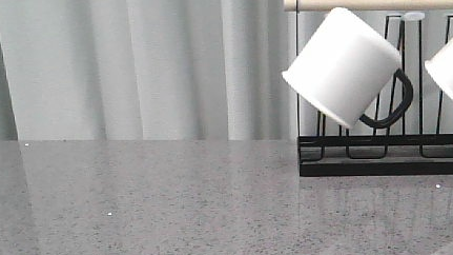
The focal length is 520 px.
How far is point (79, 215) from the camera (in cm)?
45.6
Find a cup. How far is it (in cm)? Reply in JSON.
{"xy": [347, 62], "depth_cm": 48.4}
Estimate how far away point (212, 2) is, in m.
0.659
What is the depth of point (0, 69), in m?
0.685
